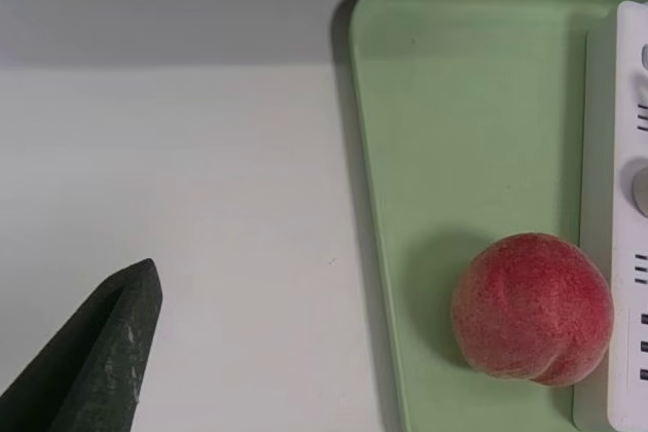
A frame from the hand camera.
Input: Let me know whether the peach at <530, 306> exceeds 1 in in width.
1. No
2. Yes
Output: 2
